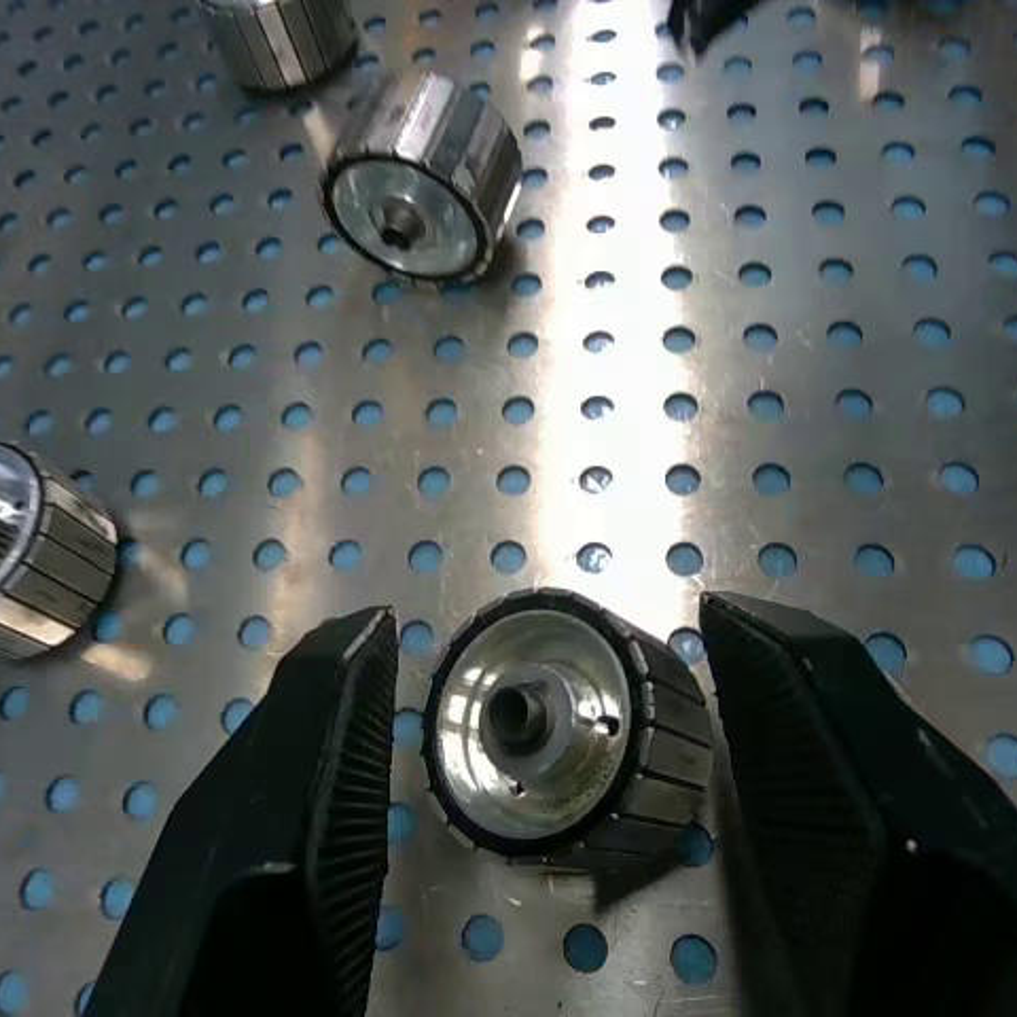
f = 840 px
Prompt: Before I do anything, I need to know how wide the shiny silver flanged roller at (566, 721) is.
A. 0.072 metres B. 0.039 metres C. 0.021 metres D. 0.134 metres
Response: B

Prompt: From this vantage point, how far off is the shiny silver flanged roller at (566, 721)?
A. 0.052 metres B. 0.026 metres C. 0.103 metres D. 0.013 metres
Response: C

